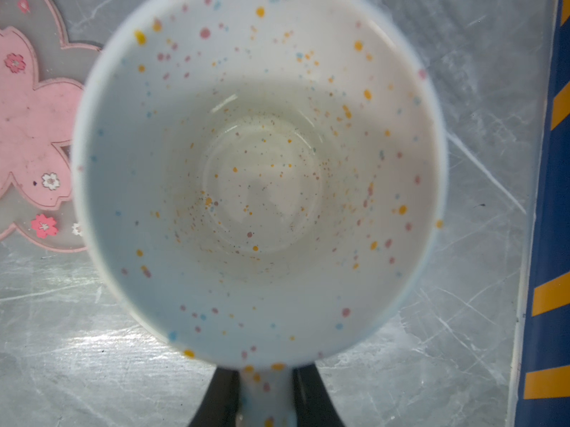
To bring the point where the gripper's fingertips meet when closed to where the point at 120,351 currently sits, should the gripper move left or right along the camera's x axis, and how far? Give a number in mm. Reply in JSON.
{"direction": "left", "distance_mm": 105}

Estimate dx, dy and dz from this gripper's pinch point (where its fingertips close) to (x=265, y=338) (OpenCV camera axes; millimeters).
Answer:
(3, -14, -25)

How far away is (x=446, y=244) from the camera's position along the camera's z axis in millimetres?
183

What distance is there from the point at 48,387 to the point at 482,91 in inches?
13.87

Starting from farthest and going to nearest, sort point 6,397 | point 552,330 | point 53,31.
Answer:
1. point 552,330
2. point 6,397
3. point 53,31

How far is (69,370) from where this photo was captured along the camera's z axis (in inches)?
6.13

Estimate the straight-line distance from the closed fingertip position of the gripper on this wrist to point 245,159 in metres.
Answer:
0.093

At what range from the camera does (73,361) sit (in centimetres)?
15.5

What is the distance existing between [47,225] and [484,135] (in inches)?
11.63

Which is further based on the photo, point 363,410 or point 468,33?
point 363,410

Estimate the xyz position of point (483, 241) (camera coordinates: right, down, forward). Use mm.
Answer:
(143, 18, 187)

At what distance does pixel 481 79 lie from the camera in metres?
0.171

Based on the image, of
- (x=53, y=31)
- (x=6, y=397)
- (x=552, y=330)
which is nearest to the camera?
(x=53, y=31)

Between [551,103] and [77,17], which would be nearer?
[77,17]

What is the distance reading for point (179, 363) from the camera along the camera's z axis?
0.545 ft

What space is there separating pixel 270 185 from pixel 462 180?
137 mm

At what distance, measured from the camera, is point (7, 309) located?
0.474 feet

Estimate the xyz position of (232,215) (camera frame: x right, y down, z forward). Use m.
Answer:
(-0.033, 0.001, 0.146)

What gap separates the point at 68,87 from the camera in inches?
5.21

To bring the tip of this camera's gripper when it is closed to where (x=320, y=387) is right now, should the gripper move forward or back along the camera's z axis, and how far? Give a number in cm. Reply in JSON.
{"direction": "back", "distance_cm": 3.4}

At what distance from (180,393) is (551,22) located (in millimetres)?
350

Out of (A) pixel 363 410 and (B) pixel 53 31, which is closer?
(B) pixel 53 31

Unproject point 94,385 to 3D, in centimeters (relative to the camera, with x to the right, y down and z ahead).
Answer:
(-13.3, 11.2, 16.0)

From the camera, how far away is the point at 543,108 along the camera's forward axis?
0.590 ft

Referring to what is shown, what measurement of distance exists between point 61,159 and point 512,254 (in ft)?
1.037

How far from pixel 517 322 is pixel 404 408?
0.106 meters

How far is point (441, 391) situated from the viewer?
0.654ft
